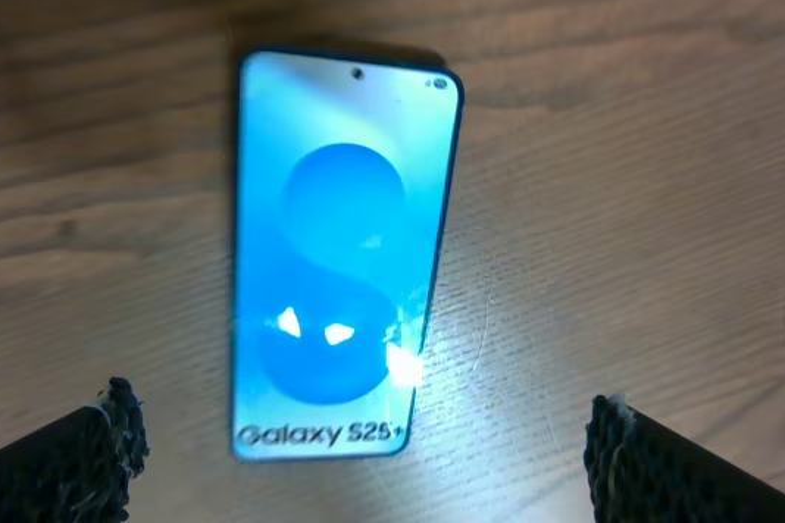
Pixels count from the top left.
How far in front of the end effector tip, along its axis, is the phone near column 344, row 251?
(A) 2 in (B) 3 in
B
